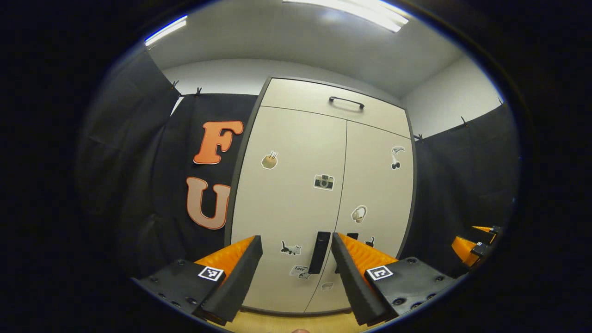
* **front-most of pixel (219, 236), pixel (265, 104):** Pixel (265, 104).
* **pixel (365, 216) to pixel (379, 77) dist:** 227.1 cm.
* **pixel (195, 177) z distance from camera:** 69.6 cm.
* **depth gap pixel (379, 77) vs pixel (323, 225):** 118.2 cm.
